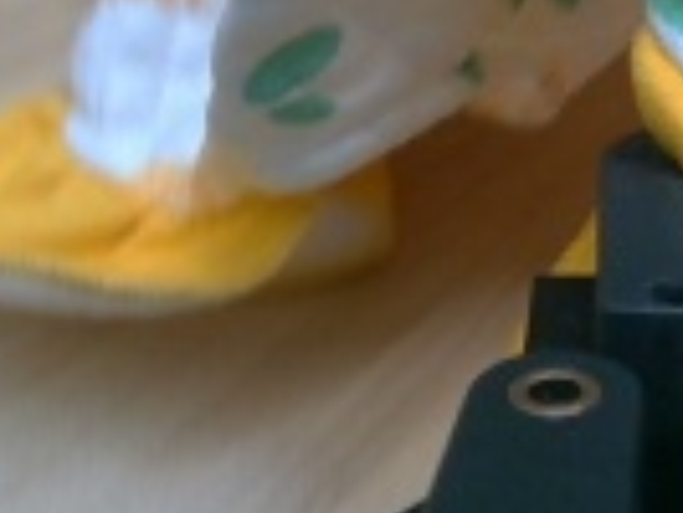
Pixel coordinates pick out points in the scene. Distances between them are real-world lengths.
> How far from the point at (105, 43) is the point at (269, 382)?
6.6 cm
> what is distance between the point at (233, 330) and the point at (495, 479)
14.7 cm
> Along the viewing direction, how far away is the point at (105, 43)?
20.7 cm
> Give the depth of the point at (603, 382) relative to the camera.
6.9 cm
